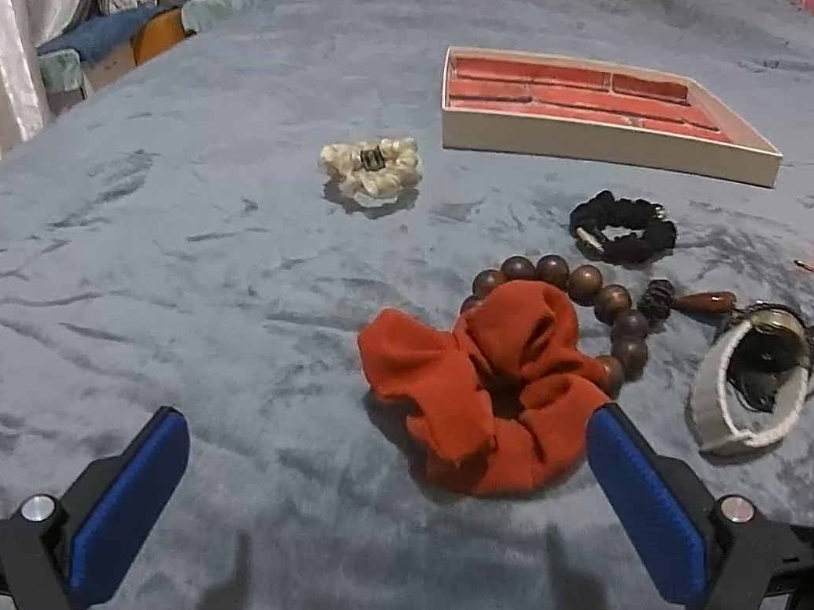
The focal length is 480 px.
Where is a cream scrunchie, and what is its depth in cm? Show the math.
Position in the image: (342, 163)
Endpoints: (327, 174), (420, 164)
Apparent span = √((420 − 327)² + (174 − 164)²) = 94 px
Actual span ≈ 6.1 cm
Depth = focal length × actual span ÷ apparent span = 480 × 6.1 ÷ 94 = 31.1 cm
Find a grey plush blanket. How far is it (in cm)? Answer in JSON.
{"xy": [311, 608], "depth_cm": 13.0}
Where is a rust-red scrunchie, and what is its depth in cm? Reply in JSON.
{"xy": [520, 339], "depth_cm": 16.9}
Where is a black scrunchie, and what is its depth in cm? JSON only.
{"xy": [602, 213], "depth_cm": 27.6}
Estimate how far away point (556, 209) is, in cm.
30.9
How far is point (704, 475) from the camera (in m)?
0.155
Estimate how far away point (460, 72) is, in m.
0.556
